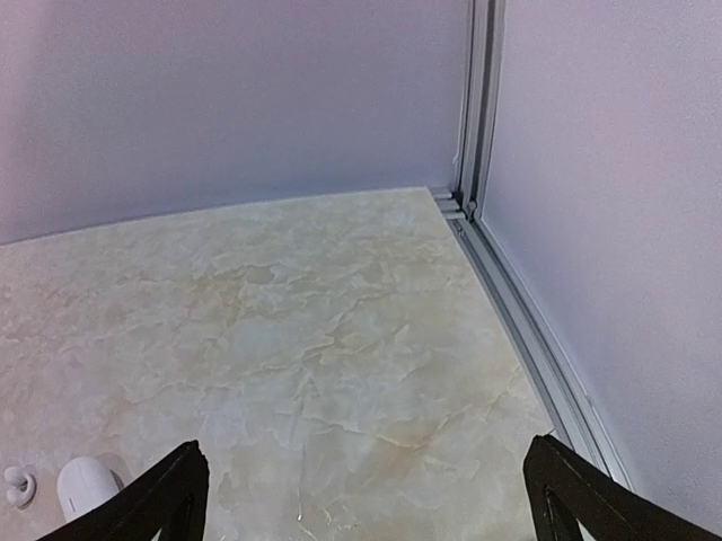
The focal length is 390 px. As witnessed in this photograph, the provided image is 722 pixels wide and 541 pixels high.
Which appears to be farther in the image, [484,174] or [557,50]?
[484,174]

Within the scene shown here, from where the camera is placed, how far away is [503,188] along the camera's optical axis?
1.297 feet

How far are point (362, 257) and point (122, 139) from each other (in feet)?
1.031

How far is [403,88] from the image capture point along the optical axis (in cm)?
38.8

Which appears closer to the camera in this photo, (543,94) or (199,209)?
(543,94)

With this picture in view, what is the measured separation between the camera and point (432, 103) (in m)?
0.402

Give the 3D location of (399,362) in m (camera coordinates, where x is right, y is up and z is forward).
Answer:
(0.025, -0.062, 0.251)

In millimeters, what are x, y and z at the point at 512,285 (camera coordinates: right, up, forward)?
(137, -15, 334)

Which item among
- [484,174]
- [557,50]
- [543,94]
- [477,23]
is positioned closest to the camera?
[557,50]

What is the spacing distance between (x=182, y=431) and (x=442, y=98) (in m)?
0.406

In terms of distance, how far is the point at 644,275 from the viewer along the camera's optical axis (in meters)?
0.195

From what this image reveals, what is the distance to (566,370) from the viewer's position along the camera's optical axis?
10.04 inches

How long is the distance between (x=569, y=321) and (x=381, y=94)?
297mm

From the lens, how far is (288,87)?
0.371 meters

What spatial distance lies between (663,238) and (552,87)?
0.164 meters

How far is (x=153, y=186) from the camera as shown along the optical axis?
16.37 inches

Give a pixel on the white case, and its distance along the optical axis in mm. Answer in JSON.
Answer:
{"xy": [88, 485], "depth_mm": 158}

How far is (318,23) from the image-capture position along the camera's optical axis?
332 millimetres
